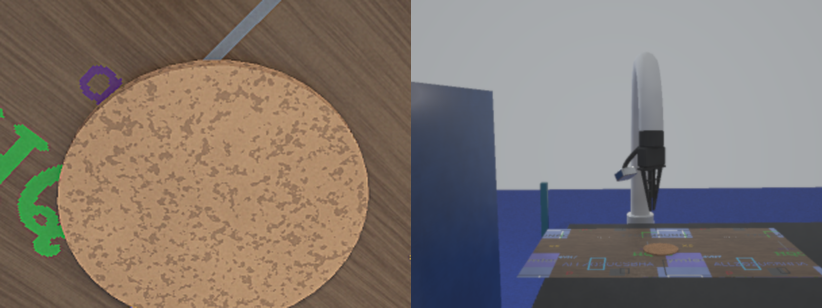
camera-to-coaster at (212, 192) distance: 8.1in
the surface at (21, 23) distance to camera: 7.2in
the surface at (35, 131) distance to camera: 7.9in
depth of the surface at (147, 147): 7.8in
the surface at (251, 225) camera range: 8.4in
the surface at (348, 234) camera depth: 8.5in
